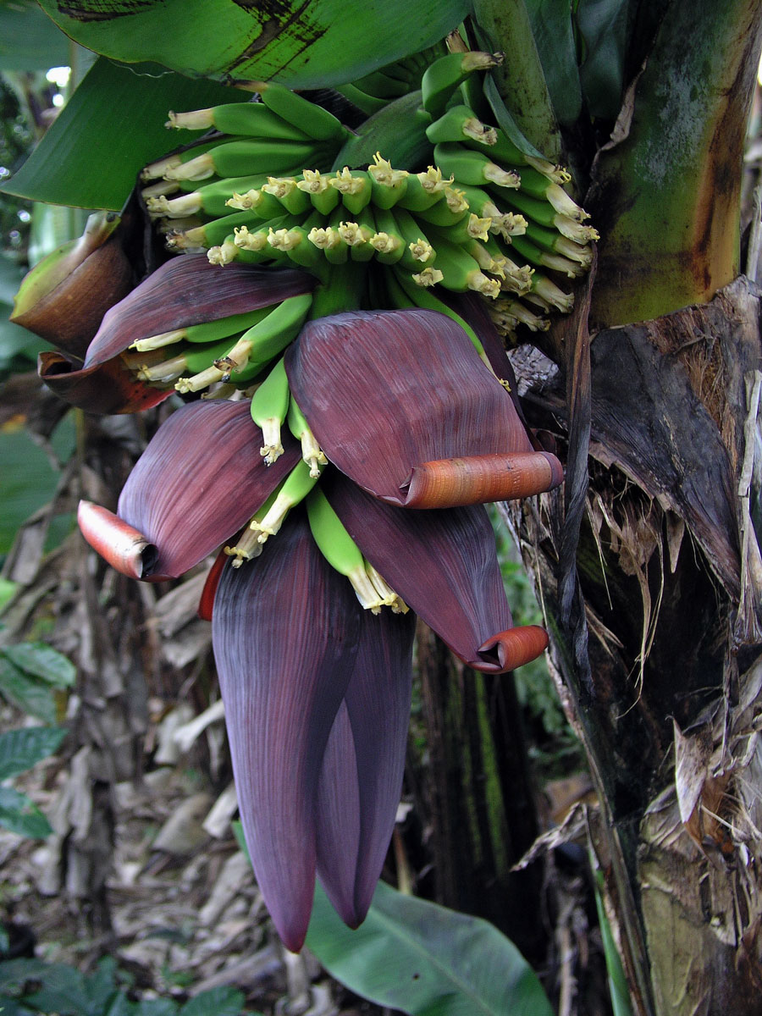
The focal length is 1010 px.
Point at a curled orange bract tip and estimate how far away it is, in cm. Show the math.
Position in the image: (482, 479)
Opposite edges: (402, 488), (560, 469)
Size in the image = √((560 − 402)² + (488 − 469)²) = 159 px
Real size ≈ 10.2 cm
Depth = focal length × real size ÷ size in the image = 1010 × 10.2 ÷ 159 = 64.8 cm
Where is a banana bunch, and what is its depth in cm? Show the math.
Position in the image: (351, 251)
Opposite edges: (209, 393), (498, 56)
Size in the image = √((498 − 209)² + (393 − 56)²) = 444 px
Real size ≈ 34.3 cm
Depth = focal length × real size ÷ size in the image = 1010 × 34.3 ÷ 444 = 78.0 cm
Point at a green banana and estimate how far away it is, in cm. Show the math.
Position in the image: (250, 158)
Opposite edges: (164, 173), (329, 157)
Size in the image = √((329 − 164)² + (173 − 157)²) = 166 px
Real size ≈ 13.0 cm
Depth = focal length × real size ÷ size in the image = 1010 × 13.0 ÷ 166 = 79.1 cm
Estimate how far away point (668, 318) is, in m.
0.855
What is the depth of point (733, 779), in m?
0.882
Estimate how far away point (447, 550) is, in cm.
68.9
